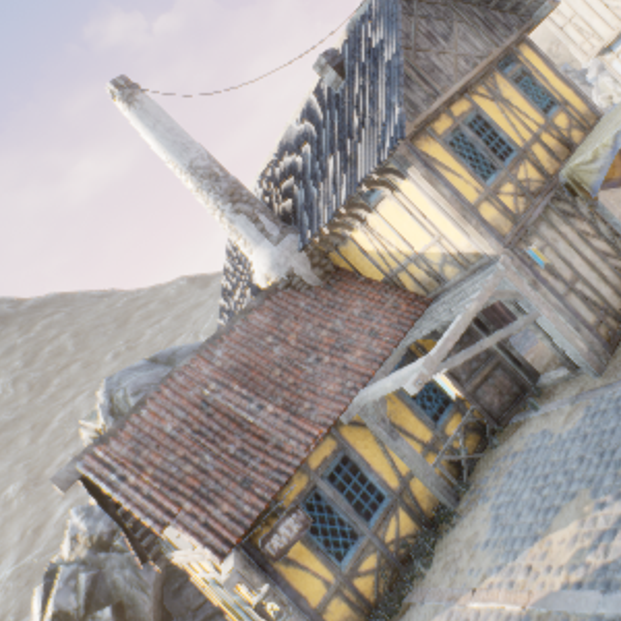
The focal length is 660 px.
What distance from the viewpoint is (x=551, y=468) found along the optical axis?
11.6 meters

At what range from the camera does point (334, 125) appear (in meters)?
14.9

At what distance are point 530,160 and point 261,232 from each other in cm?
662

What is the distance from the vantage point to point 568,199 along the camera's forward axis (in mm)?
13666

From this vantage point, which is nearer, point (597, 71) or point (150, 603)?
point (150, 603)

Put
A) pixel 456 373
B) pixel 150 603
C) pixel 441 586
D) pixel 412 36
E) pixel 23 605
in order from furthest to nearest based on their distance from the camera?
pixel 23 605, pixel 150 603, pixel 456 373, pixel 412 36, pixel 441 586

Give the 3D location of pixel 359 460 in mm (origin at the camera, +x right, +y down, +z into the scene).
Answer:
(1060, 2750, 13653)

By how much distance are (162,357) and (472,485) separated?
44.3 ft

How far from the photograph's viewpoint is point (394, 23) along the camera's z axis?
12280 millimetres

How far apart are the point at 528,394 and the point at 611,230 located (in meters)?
4.02

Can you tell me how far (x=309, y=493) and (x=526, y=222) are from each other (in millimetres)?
6642

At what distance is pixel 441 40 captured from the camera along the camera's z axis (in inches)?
531

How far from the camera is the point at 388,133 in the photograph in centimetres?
1182

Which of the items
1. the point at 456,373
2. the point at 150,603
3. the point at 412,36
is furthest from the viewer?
the point at 150,603

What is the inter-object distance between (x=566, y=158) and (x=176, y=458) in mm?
10167

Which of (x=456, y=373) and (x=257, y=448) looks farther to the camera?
(x=456, y=373)

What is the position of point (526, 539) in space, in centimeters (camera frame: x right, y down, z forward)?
(342, 340, 1073)

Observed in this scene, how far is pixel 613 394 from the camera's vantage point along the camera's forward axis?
1163 centimetres

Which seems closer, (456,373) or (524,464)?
(524,464)

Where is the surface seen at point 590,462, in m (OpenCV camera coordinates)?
(4.52, 2.34, 10.70)

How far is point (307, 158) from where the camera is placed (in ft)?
54.3

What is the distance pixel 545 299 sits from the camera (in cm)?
1258

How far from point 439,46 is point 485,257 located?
4763 millimetres
